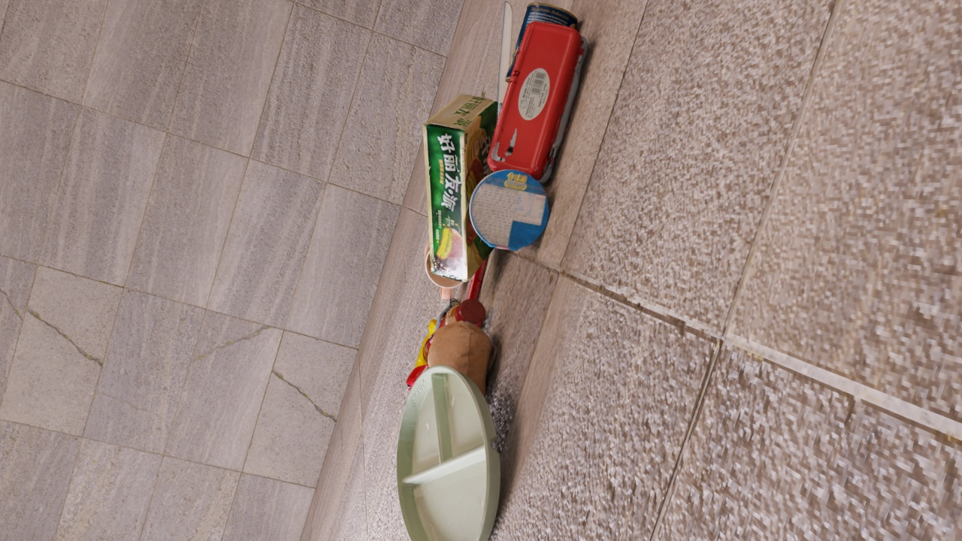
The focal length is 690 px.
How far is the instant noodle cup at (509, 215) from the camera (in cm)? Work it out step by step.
Opposite edges: (509, 169), (509, 250)
Physical size ≈ 10.5 cm
Size in pixels = 250 − 169 = 81 px
Depth = focal length × physical size / size in pixels = 690 × 10.5 / 81 = 89.4 cm
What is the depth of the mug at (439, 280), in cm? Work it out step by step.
Opposite edges: (425, 249), (461, 286)
Physical size ≈ 9.2 cm
Size in pixels = √((461 − 425)² + (286 − 249)²) = 52 px
Depth = focal length × physical size / size in pixels = 690 × 9.2 / 52 = 122.1 cm
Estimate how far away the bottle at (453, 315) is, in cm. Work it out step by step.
Opposite edges: (423, 349), (486, 310)
Physical size ≈ 11.2 cm
Size in pixels = √((486 − 423)² + (349 − 310)²) = 74 px
Depth = focal length × physical size / size in pixels = 690 × 11.2 / 74 = 104.4 cm
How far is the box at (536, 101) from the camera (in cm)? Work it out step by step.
Opposite edges: (560, 24), (518, 169)
Physical size ≈ 19.6 cm
Size in pixels = √((560 − 518)² + (169 − 24)²) = 151 px
Depth = focal length × physical size / size in pixels = 690 × 19.6 / 151 = 89.6 cm
